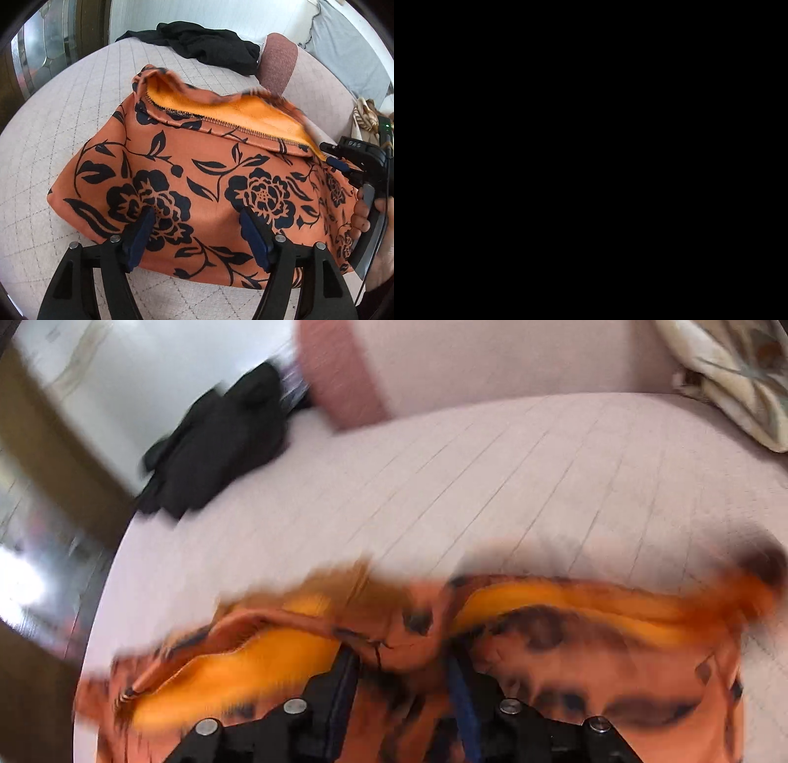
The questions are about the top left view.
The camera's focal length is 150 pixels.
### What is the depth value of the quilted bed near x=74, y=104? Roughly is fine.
approximately 15 cm

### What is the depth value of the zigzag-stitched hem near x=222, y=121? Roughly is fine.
approximately 17 cm

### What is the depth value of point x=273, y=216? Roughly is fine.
approximately 13 cm

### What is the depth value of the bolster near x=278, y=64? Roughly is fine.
approximately 34 cm

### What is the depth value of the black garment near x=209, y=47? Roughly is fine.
approximately 29 cm

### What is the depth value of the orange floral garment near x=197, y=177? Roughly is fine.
approximately 14 cm

